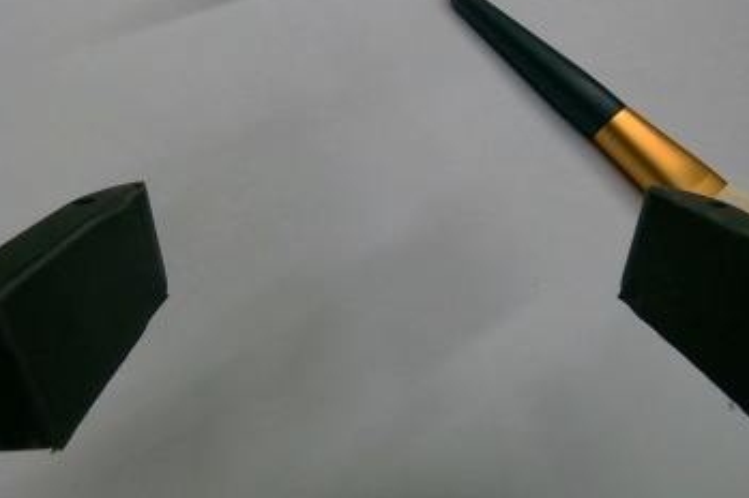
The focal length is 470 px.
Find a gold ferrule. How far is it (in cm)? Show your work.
Pixel: (655, 162)
Endpoints: (641, 186), (672, 143)
Size in pixels = √((672 - 641)² + (186 - 143)²) = 53 px
Actual size ≈ 1.9 cm
Depth = focal length · actual size / size in pixels = 470 · 1.9 / 53 = 16.8 cm
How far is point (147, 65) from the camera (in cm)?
18.4
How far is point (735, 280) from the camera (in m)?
0.068
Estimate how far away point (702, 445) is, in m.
0.148
